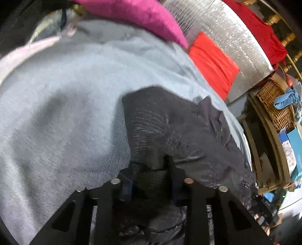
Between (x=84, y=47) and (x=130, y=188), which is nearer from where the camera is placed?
(x=130, y=188)

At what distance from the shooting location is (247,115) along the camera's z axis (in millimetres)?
817

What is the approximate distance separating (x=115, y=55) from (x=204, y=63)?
1.759 feet

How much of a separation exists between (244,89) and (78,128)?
108.0 centimetres

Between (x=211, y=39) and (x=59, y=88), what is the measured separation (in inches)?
33.81

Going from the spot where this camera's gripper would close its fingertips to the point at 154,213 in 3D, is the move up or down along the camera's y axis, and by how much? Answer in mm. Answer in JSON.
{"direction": "down", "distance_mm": 43}

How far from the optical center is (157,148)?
0.124 meters

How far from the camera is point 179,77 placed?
0.332 m

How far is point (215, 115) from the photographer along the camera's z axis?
12.41 inches

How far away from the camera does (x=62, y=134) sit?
104mm

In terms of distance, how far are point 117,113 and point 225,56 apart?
32.26 inches

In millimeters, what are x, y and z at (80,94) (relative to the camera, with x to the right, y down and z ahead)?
(-101, -50, 140)

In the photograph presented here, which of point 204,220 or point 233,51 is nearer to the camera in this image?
point 204,220

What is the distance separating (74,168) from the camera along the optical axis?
9.7 centimetres

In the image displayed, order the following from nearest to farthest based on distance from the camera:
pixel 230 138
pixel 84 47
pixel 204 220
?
pixel 204 220 < pixel 84 47 < pixel 230 138

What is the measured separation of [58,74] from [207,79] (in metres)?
0.661

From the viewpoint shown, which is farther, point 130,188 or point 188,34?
point 188,34

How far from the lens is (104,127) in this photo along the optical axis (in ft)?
0.465

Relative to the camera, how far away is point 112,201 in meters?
0.060

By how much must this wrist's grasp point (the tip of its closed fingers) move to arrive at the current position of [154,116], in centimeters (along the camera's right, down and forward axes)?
(0.5, -5.1, 1.0)

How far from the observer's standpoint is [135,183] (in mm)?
98

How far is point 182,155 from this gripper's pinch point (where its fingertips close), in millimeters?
49

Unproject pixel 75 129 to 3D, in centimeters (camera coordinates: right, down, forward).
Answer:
(-8.9, 0.0, 11.7)

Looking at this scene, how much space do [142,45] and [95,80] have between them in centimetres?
22.2

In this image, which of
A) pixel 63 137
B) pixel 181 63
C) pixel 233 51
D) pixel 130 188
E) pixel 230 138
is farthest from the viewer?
pixel 233 51

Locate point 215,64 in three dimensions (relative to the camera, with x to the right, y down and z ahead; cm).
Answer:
(40.2, -40.6, 55.1)

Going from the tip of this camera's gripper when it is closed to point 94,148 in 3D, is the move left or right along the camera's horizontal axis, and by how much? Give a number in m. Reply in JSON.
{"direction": "left", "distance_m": 0.065}
